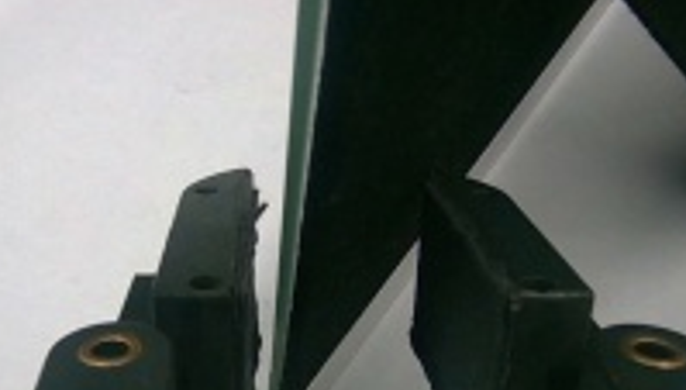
Estimate the camera's range to pixel (236, 215).
[A] 214 millimetres
[B] 98 millimetres
[C] 470 millimetres
[B] 98 millimetres

At what distance from the camera does pixel (122, 60) appear?
[A] 218 millimetres
[B] 109 millimetres
[A] 218 millimetres

Need depth of pixel (101, 129) from the camera.
[A] 201 millimetres
[B] 129 millimetres
[A] 201 millimetres

Distance, pixel (622, 105) to pixel (122, 60)?
[A] 62 millimetres
[B] 92 millimetres
[C] 136 millimetres
[C] 136 millimetres

Which of pixel (5, 25) and pixel (622, 105) is at the front, depth-wise?
[A] pixel (5, 25)
[B] pixel (622, 105)
[B] pixel (622, 105)

